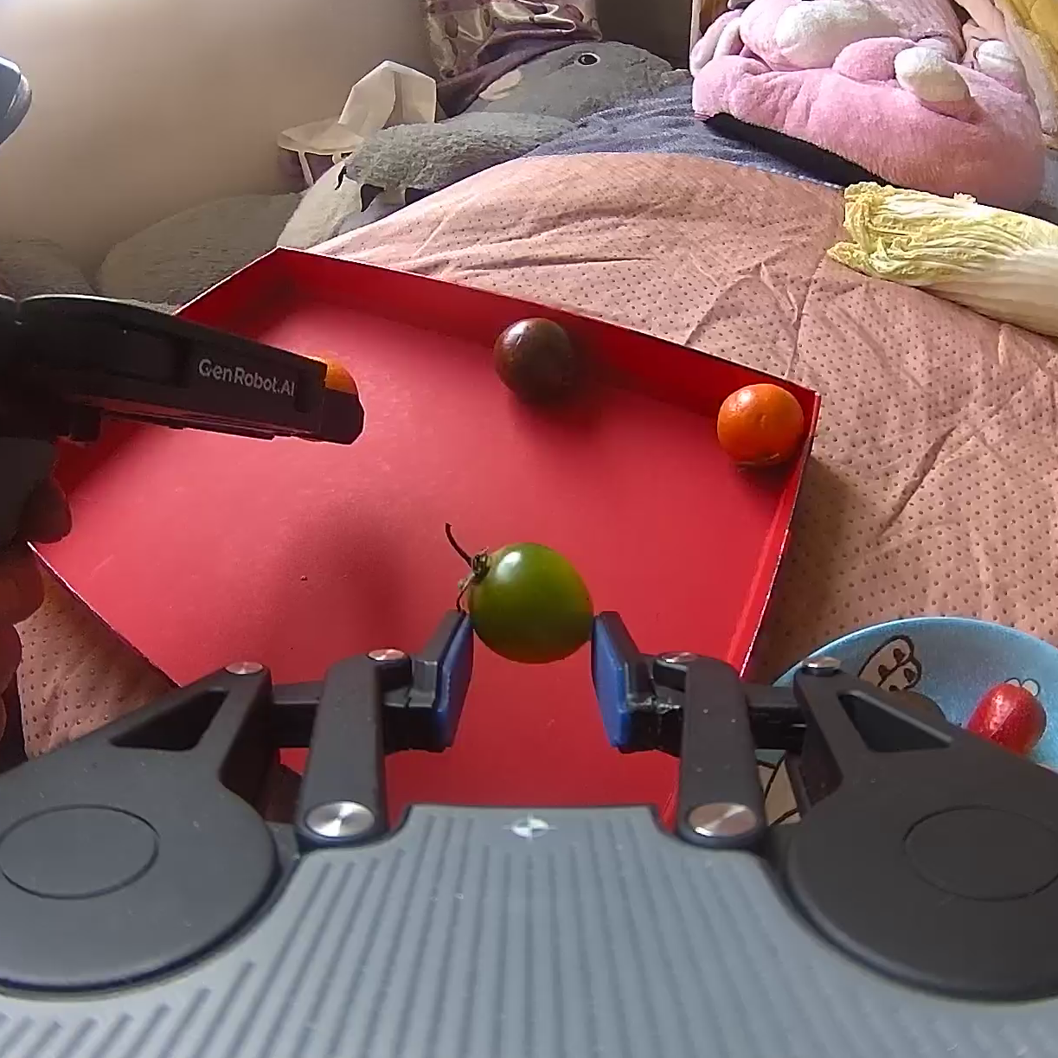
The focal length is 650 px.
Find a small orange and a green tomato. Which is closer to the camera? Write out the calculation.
Small orange: pixel (759, 423), depth ≈ 26.0 cm
Green tomato: pixel (532, 602), depth ≈ 13.5 cm
Comparison: 13.5 < 26.0
Answer: green tomato
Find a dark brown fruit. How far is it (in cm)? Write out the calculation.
Position in the image: (536, 360)
Edge pixels: (513, 324), (567, 403)
Size in the image = √((567 - 513)² + (403 - 324)²) = 96 px
Physical size ≈ 4.6 cm
Depth = focal length × physical size / size in the image = 650 × 4.6 / 96 = 31.1 cm
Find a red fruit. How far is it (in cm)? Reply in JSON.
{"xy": [1006, 717], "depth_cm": 16.6}
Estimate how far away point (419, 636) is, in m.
0.225
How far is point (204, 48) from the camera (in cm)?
93.2
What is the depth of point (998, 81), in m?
0.442
